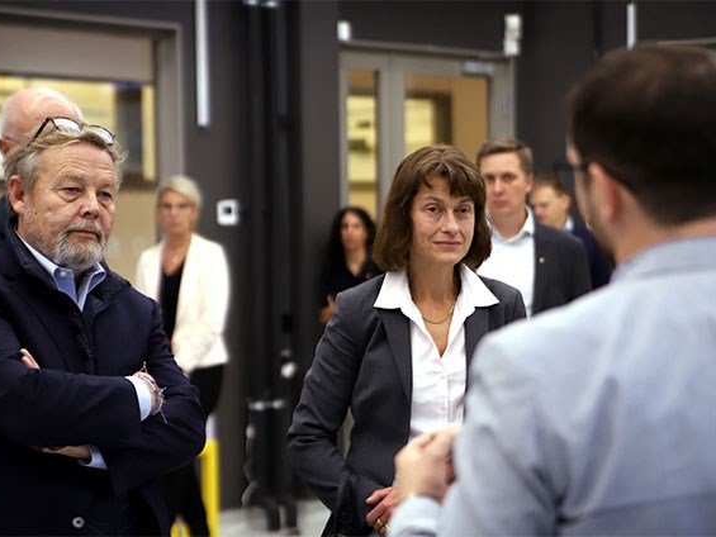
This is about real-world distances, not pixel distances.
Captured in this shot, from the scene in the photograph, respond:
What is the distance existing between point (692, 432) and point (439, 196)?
5.91ft

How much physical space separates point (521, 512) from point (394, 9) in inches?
263

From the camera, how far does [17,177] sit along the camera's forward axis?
2.52m

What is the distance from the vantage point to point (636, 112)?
1197mm

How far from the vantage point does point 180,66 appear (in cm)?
660

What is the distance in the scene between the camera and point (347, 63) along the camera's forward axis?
739cm

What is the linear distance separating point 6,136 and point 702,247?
235 centimetres

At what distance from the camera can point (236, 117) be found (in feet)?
22.2

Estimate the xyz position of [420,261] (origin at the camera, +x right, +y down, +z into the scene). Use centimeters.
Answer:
(16, -2, 288)

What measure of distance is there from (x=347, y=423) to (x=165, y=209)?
6.16ft

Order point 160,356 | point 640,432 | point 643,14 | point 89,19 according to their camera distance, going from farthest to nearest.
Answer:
point 643,14 → point 89,19 → point 160,356 → point 640,432

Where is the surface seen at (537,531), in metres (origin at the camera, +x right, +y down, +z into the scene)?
(0.18, 0.27, 1.16)

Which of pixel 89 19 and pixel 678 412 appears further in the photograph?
pixel 89 19

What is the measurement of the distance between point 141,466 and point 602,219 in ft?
4.50

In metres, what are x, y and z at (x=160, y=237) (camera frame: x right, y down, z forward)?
(-1.16, -0.18, 6.67)

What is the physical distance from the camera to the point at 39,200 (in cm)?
247

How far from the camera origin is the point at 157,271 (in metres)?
5.91

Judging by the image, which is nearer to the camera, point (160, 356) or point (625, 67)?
point (625, 67)

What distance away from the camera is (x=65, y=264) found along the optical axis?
2407 mm

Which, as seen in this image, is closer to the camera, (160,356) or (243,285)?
(160,356)

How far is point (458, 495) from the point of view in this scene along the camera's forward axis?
1.21m

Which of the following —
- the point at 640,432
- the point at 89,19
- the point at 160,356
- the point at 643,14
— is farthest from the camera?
the point at 643,14

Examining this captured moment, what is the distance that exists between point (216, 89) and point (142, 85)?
0.43 m
